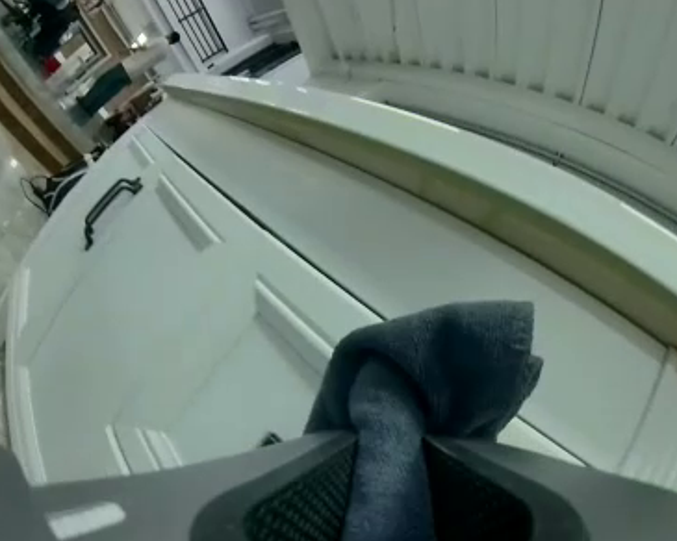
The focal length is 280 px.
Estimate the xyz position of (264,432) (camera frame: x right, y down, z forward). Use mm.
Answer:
(-49, 98, 157)

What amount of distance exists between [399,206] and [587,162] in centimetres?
216.0

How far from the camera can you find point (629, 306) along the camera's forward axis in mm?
109

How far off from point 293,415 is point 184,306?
13.9 cm

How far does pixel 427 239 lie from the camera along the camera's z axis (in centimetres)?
18.6

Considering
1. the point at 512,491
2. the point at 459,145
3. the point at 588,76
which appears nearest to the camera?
the point at 512,491

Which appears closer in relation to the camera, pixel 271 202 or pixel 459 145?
pixel 459 145

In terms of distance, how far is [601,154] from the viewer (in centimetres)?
130.0

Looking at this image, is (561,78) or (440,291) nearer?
(440,291)

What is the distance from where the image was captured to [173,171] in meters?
0.365

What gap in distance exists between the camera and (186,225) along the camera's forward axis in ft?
0.955

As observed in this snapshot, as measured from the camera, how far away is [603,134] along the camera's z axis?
4.080 feet

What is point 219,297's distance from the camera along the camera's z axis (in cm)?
22.1

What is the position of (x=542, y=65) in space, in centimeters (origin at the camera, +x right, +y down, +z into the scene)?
(135.8, -153.0, 143.1)

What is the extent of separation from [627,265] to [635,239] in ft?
0.064

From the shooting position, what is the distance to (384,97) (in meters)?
2.542

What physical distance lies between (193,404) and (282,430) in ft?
0.250

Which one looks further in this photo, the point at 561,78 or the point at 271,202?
the point at 561,78

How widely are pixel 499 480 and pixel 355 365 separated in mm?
70

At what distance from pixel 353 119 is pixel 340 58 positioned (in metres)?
3.543

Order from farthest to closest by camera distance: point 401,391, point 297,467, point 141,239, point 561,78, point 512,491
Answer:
point 561,78
point 141,239
point 401,391
point 297,467
point 512,491

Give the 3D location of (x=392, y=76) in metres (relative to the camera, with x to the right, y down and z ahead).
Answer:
(0.425, -1.808, 2.312)

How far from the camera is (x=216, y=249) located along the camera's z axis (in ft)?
0.823
